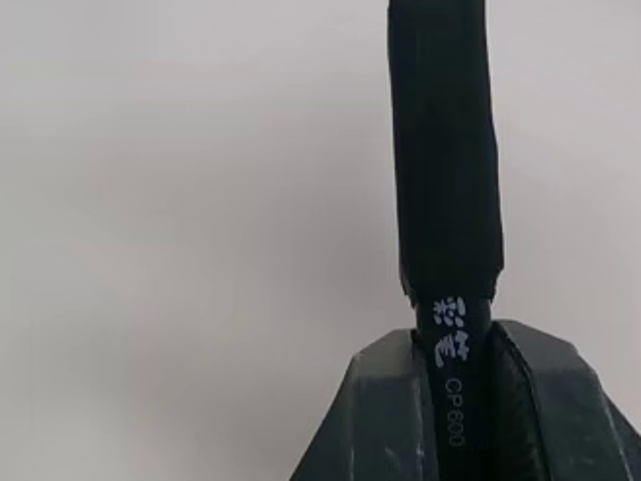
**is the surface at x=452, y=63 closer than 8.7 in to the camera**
yes

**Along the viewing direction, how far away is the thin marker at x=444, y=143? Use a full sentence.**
The estimated depth of the thin marker at x=444, y=143 from the camera is 3.7 in.

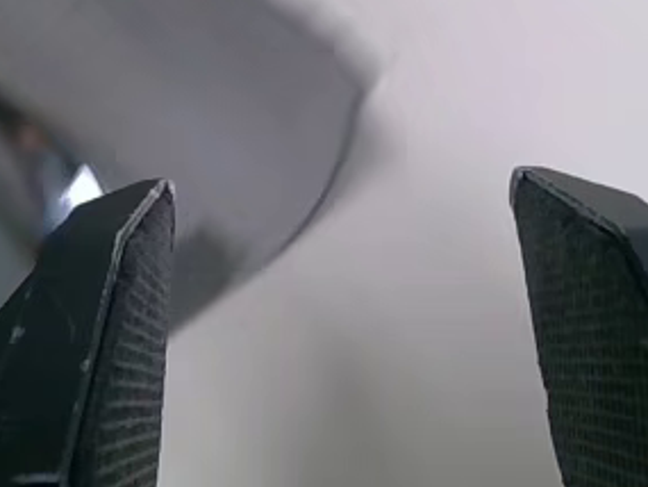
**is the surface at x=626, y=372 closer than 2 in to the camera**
no

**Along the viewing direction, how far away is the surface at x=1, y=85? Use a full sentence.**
The estimated depth of the surface at x=1, y=85 from the camera is 8.8 in.

